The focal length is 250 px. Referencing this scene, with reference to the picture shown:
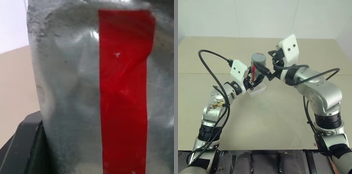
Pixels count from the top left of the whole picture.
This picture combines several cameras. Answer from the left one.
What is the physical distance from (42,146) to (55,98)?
0.018 m

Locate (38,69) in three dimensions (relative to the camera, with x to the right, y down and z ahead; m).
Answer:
(-0.012, -0.004, 0.066)

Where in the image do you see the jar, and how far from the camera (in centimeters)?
(122, 119), 6.2 centimeters

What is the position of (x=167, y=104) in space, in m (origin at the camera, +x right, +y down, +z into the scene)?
(0.020, 0.004, 0.061)

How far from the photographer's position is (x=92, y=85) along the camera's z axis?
0.061 m

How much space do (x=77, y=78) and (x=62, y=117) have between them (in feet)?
0.040

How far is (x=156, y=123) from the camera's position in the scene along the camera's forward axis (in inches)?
2.46

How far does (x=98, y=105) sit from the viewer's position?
2.45 inches

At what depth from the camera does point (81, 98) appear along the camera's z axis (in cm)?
6.3

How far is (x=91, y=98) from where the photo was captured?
6.2 centimetres

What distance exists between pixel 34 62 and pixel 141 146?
3.5 centimetres

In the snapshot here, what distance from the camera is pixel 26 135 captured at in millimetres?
73

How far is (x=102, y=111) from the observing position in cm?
6.2

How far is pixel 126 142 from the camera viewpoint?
0.212ft
